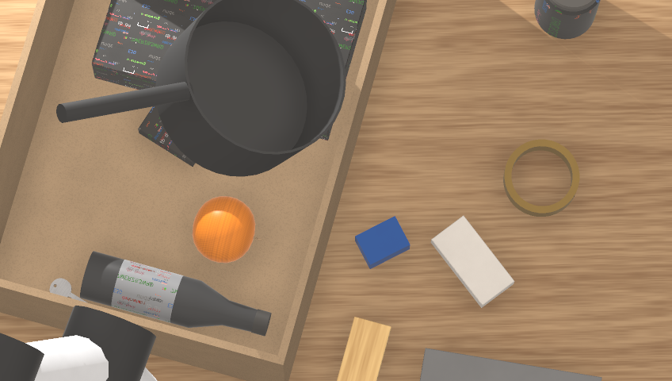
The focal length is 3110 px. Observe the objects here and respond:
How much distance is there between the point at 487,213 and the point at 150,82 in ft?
1.494

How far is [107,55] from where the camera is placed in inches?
148.32

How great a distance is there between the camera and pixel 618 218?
3877mm

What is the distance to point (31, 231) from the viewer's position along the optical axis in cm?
386.8

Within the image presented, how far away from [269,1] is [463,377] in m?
0.520

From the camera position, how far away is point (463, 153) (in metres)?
3.893

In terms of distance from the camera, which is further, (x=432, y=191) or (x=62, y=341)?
(x=432, y=191)

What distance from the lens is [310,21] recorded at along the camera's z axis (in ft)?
12.046

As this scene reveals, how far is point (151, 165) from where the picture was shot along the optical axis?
12.748 feet

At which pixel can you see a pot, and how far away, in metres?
(241, 86), 3.721 metres

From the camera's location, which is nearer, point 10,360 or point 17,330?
point 10,360

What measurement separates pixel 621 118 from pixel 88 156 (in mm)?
669

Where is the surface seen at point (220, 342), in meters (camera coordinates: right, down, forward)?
(-0.134, 0.176, 3.621)

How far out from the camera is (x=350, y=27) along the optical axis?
3.780 meters

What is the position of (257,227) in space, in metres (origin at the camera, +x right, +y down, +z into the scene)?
(-0.097, 0.046, 3.870)

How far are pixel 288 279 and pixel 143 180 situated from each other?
0.220 m

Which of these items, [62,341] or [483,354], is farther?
[483,354]

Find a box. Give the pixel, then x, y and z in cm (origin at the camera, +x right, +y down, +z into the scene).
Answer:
(472,261), at (16.9, 8.8, 384.3)

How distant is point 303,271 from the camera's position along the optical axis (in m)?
3.639
